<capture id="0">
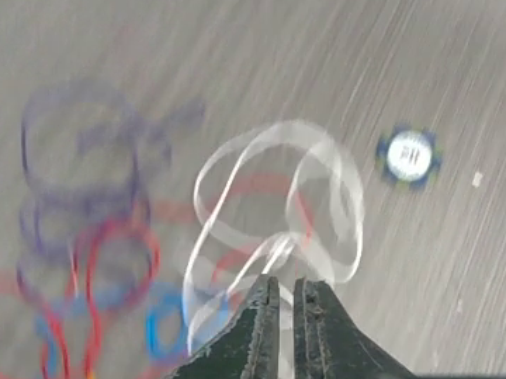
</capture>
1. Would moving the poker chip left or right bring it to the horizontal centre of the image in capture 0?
left
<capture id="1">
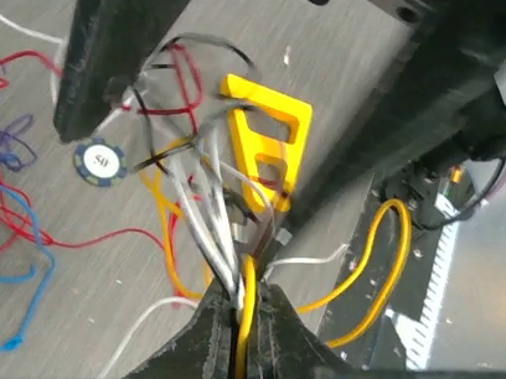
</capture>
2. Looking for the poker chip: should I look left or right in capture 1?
left
